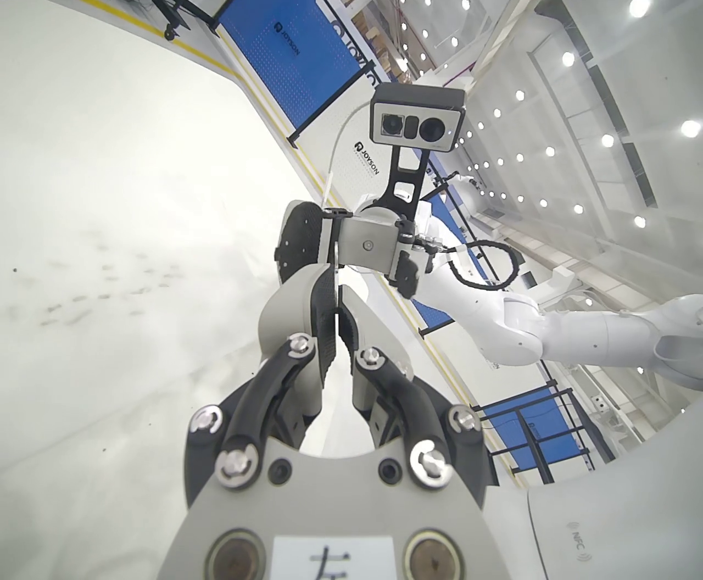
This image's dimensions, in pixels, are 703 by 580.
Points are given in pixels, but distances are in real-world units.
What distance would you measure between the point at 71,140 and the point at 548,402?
10.291 ft

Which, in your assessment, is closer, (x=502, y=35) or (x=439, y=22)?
(x=502, y=35)

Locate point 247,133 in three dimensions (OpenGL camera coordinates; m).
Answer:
(-0.183, 0.308, -0.503)

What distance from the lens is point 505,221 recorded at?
19.496 feet

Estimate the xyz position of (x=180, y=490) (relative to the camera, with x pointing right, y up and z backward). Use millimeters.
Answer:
(-109, -135, -168)

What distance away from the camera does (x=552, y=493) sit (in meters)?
0.284

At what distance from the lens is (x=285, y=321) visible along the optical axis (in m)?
0.098

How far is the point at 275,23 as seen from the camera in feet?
8.461

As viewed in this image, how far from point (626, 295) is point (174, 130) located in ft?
19.221

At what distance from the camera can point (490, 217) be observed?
6014 mm

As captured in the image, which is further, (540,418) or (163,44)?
(540,418)

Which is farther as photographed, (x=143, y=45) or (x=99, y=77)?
(x=143, y=45)

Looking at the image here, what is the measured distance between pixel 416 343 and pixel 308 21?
385.5cm

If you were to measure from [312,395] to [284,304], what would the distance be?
35 millimetres

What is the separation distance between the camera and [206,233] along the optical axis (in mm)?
290

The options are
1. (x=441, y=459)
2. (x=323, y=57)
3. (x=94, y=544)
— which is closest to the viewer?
(x=441, y=459)

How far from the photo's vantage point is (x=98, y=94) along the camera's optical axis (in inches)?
9.53

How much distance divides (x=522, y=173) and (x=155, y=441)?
679.1 centimetres

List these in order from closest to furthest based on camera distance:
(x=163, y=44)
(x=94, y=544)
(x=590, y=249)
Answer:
(x=94, y=544) → (x=163, y=44) → (x=590, y=249)

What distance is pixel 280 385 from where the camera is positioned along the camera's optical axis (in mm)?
79

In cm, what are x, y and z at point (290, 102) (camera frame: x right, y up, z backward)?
(-57.9, 211.2, -288.3)

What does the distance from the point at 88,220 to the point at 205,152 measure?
216mm

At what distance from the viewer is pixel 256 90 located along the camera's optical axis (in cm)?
289.9
